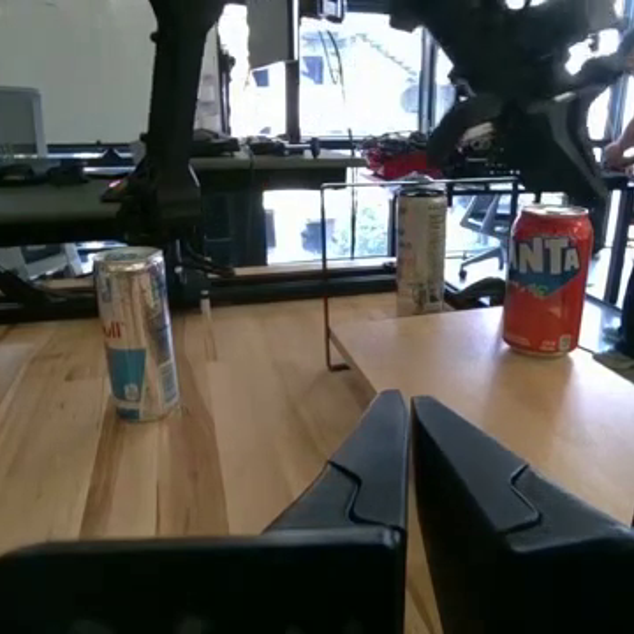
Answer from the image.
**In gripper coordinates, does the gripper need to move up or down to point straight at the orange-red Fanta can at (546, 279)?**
To aim directly at the orange-red Fanta can at (546, 279), the end effector must shift, in its own frame, down.

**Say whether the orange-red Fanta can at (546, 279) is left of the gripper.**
No.

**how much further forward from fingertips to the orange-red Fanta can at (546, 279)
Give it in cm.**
Counting only the direction the gripper points, the orange-red Fanta can at (546, 279) is ahead of the jaw tips by 35.4 cm.

